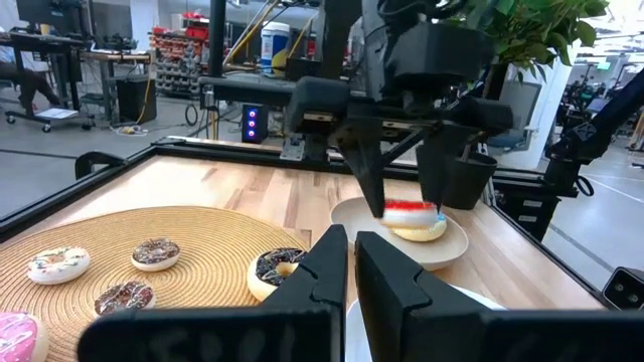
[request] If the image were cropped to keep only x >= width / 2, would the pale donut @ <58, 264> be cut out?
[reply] yes
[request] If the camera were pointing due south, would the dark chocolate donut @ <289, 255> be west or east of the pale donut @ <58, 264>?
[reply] west
